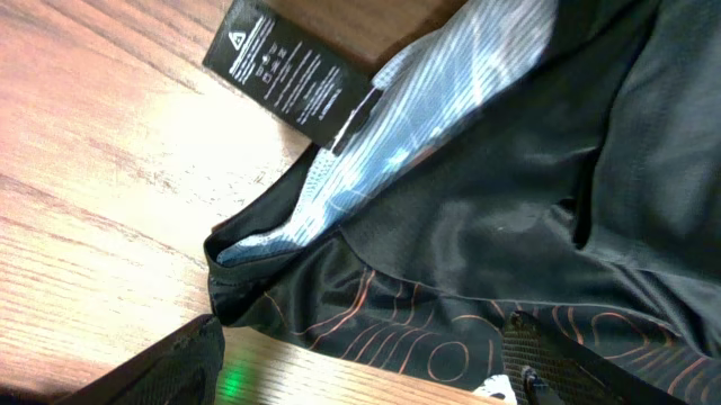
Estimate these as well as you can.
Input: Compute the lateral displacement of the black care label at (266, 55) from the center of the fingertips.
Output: left: 3.4 cm
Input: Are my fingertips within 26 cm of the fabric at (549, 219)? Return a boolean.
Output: true
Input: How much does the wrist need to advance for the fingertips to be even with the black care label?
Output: 6.9 cm
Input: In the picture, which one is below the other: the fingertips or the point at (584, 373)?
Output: the point at (584, 373)
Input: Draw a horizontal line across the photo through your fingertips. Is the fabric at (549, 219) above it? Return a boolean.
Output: true
